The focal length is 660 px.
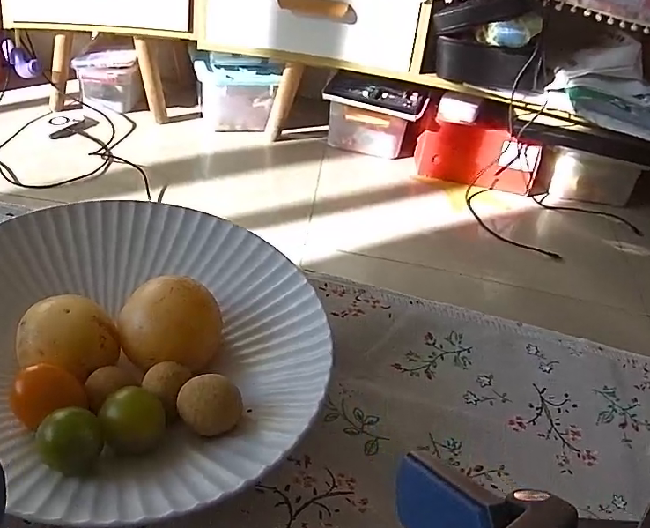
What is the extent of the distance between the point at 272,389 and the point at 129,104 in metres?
1.087

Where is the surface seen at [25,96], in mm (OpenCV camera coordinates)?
(-617, -366, 1253)

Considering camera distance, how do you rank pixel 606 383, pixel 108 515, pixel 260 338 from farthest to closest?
1. pixel 606 383
2. pixel 260 338
3. pixel 108 515

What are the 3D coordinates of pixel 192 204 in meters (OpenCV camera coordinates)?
(-0.211, -0.096, 1.035)

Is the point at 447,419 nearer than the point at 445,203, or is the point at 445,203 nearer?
the point at 447,419

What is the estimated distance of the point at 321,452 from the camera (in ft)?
0.975

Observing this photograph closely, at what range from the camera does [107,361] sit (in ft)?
0.938

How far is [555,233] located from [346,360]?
906mm

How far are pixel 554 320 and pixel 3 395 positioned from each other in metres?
0.844

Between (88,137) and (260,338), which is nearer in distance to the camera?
(260,338)

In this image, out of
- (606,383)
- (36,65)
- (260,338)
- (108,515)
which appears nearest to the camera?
(108,515)

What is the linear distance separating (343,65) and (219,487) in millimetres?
987

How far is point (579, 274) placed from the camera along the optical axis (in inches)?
41.55

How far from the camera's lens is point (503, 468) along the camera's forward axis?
30.8cm

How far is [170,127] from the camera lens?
122.9cm

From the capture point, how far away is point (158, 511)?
0.711 ft

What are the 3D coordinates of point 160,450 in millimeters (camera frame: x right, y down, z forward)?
(-68, 79, 262)

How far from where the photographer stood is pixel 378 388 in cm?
33.7

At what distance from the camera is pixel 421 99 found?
1157 millimetres

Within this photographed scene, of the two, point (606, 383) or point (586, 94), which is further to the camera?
point (586, 94)

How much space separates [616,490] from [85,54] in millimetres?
1211

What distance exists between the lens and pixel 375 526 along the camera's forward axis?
10.59 inches

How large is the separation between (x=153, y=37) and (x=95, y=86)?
172mm
